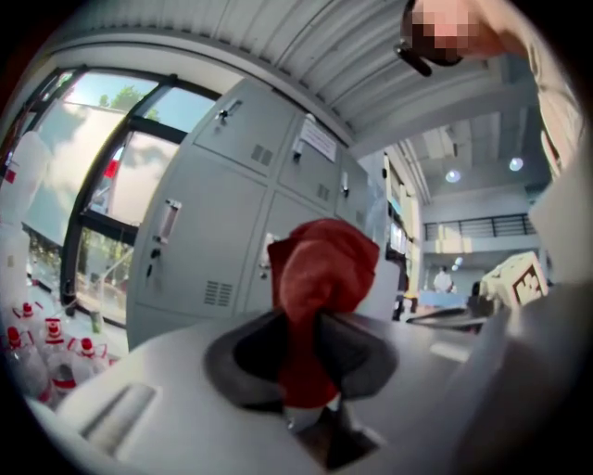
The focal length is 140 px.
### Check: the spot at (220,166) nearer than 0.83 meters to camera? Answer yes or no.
Yes

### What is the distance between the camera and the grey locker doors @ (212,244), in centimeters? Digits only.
32.8

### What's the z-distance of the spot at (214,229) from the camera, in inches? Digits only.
13.1

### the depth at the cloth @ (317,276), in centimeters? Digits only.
9.7

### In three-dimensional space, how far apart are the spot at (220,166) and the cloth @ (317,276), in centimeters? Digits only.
41.0

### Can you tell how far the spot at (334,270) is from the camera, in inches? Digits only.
4.0

